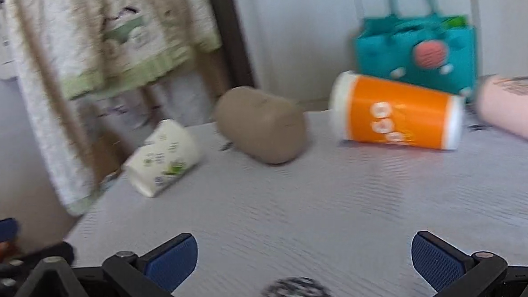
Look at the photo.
If the wrist camera were aimed at the white paper cup seen at (170, 152), which way should it pan to aim at the orange cup seen at (370, 109), left or right?
Answer: Right
Would a person facing the camera need to reach to their left to get the orange cup seen at (370, 109)?
Answer: Yes
